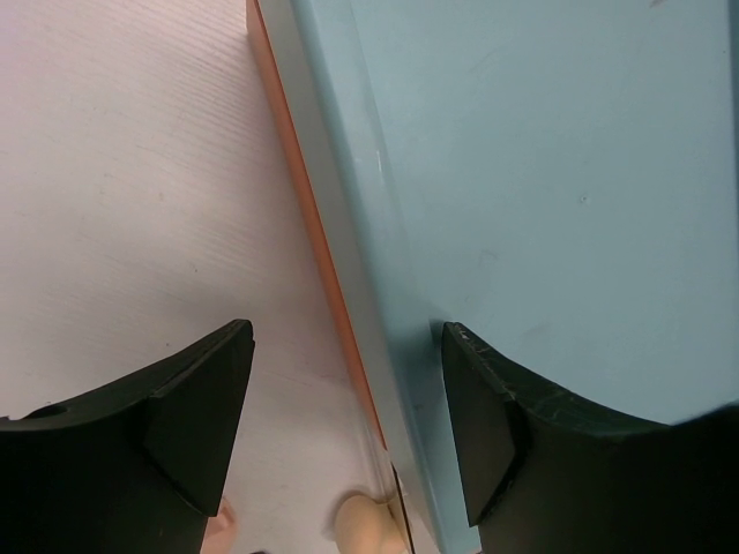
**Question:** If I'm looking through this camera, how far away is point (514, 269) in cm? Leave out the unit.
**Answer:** 15.0

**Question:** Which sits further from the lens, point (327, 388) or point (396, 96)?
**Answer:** point (327, 388)

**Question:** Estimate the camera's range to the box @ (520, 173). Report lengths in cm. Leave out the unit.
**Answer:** 14.4

